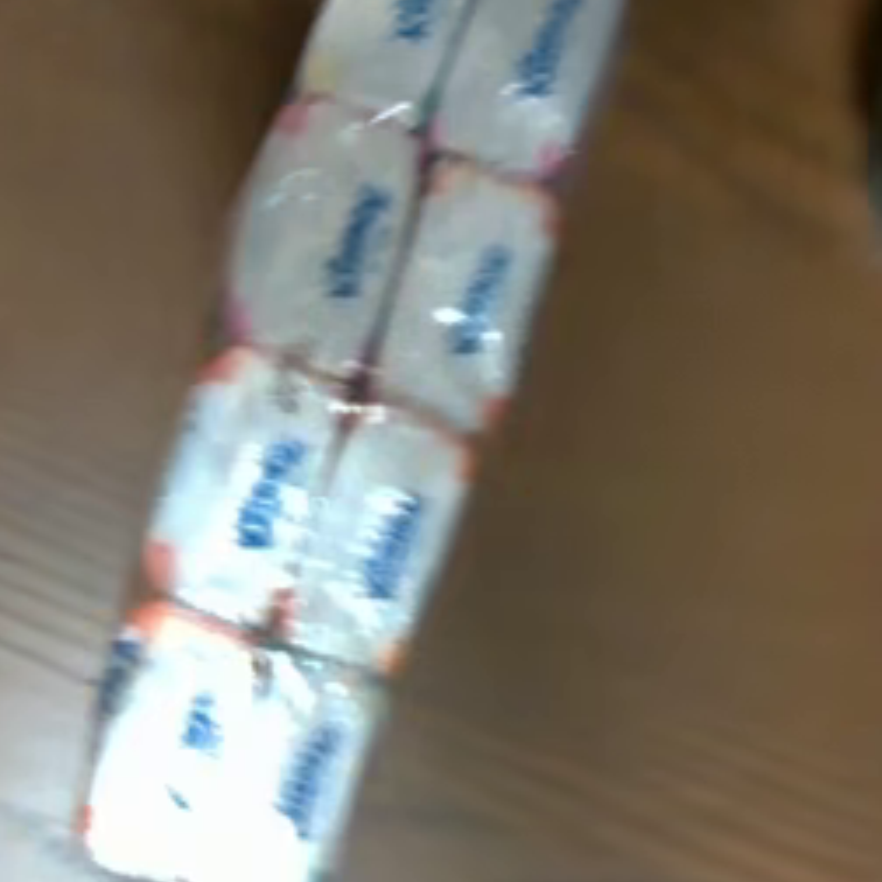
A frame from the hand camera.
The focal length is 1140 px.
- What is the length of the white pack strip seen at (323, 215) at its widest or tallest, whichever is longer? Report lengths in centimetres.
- 5 centimeters
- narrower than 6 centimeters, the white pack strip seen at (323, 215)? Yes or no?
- Yes
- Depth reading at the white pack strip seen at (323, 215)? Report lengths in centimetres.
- 23 centimeters
